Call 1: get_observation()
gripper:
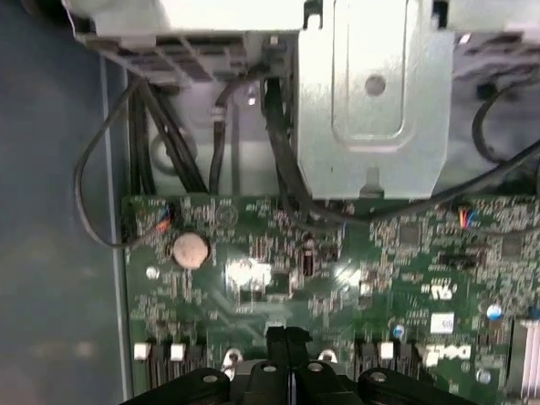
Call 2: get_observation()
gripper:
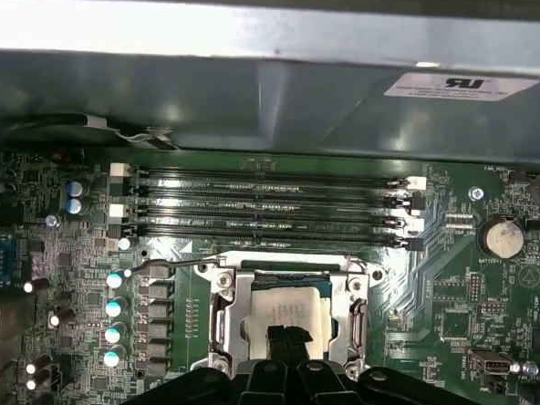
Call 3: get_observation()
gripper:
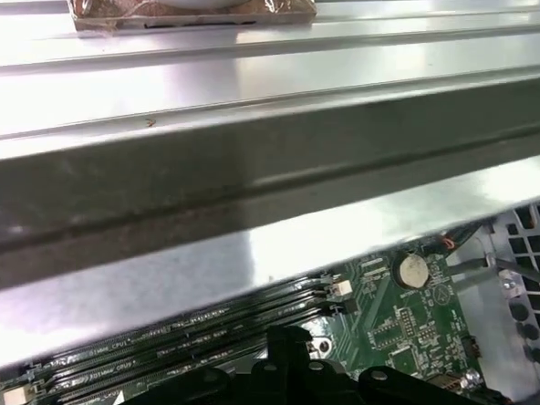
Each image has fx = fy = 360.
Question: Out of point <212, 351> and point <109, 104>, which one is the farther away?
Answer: Point <109, 104>.

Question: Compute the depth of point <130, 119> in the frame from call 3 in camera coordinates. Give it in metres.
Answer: About 0.210 metres.

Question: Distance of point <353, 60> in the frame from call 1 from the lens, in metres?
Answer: About 0.113 metres.

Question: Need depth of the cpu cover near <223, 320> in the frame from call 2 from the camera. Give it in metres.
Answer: About 0.187 metres.

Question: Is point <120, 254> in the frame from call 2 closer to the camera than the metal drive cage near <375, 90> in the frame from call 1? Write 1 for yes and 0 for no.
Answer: 0

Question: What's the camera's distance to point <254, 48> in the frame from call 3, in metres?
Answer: About 0.245 metres.

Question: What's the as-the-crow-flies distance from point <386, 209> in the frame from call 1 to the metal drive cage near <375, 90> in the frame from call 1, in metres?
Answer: About 0.095 metres.

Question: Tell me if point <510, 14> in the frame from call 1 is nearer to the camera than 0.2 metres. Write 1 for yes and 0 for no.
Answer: 1

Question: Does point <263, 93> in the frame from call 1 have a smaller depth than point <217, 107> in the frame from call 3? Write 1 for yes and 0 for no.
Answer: 1

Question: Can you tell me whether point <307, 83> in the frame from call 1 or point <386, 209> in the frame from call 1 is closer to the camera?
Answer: Point <307, 83> in the frame from call 1.

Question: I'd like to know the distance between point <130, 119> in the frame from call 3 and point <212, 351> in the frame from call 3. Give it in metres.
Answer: About 0.138 metres.

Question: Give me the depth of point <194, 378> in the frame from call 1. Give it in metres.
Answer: About 0.105 metres.

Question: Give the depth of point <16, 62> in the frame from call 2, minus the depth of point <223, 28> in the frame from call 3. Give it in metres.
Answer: -0.151 metres.

